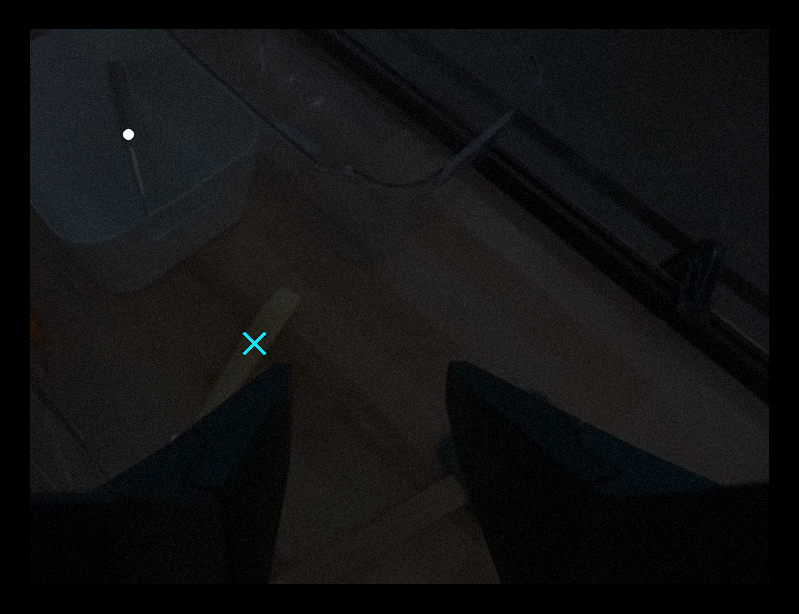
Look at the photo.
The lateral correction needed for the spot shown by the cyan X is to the left.
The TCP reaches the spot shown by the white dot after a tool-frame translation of 0.173 meters to the left, 0.041 meters up and 0.318 meters forward.
